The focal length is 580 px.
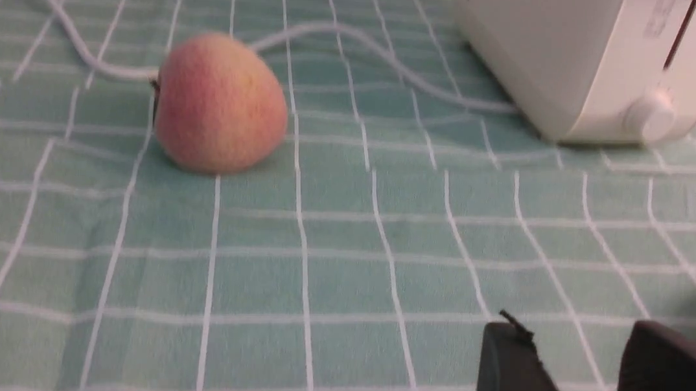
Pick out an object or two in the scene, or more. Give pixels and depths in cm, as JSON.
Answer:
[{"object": "toaster", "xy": [584, 53], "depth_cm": 38.6}]

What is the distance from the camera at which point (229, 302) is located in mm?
281

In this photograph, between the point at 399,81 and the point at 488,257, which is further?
the point at 399,81

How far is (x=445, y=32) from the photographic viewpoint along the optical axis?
0.602m

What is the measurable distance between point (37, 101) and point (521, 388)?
0.382m

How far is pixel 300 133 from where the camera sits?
41.4 centimetres

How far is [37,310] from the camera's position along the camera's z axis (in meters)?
0.256

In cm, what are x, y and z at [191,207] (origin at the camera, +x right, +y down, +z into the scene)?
(-8.8, 0.7, 32.8)

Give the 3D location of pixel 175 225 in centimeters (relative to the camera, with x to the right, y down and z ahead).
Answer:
(-9.3, 1.6, 31.5)

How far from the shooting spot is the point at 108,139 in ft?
1.212

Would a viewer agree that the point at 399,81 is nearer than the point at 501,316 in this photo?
No

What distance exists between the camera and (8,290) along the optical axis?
26.0 cm

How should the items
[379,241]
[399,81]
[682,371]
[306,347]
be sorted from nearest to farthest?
[682,371] < [306,347] < [379,241] < [399,81]

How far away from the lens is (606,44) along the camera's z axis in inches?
14.97

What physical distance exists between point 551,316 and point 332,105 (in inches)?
9.04

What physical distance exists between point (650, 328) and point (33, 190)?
11.82 inches

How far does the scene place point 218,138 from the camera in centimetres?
32.8

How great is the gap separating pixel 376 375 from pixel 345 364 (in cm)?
1.5
